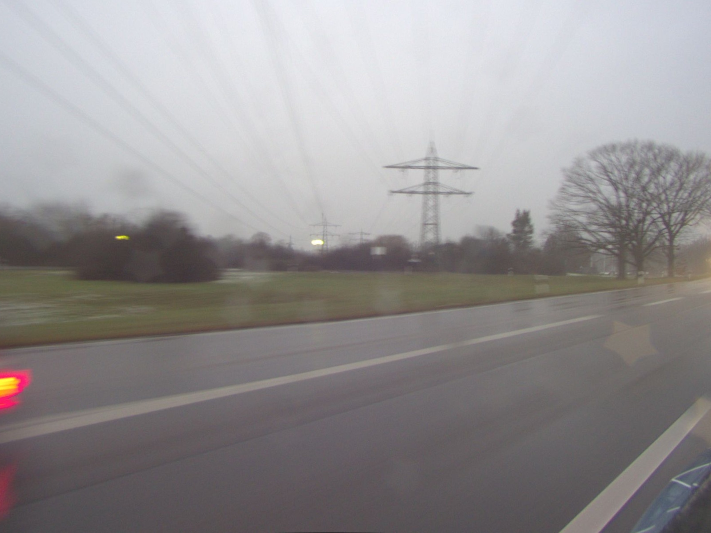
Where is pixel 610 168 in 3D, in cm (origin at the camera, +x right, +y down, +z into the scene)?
(2847, -1063, 5096)

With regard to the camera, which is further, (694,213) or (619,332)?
(694,213)

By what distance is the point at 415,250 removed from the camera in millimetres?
66672

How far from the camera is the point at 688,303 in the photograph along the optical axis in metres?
17.8

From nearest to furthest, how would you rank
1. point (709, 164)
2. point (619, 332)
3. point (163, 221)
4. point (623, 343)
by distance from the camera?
1. point (623, 343)
2. point (619, 332)
3. point (163, 221)
4. point (709, 164)

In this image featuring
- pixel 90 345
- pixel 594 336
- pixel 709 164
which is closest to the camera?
pixel 90 345

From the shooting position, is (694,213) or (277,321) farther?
(694,213)

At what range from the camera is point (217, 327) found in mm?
10610

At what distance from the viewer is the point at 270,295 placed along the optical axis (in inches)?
1306

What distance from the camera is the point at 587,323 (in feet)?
37.5

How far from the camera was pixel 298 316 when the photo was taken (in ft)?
41.9

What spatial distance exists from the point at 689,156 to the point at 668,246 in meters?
10.1

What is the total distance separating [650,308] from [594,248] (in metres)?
45.6

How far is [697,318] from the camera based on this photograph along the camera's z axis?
42.9 ft

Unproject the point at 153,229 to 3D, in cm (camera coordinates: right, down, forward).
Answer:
(-1755, -305, 3733)

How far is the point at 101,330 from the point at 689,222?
64.6m

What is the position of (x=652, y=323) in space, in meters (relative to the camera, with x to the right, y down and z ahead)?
(7.46, 1.39, 11.59)

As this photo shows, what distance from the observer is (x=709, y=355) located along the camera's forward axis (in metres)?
7.58

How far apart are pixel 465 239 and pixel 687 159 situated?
106ft

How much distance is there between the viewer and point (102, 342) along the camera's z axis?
338 inches

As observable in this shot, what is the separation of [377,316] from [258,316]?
354 centimetres

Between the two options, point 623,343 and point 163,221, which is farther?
point 163,221

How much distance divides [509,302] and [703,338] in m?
8.75
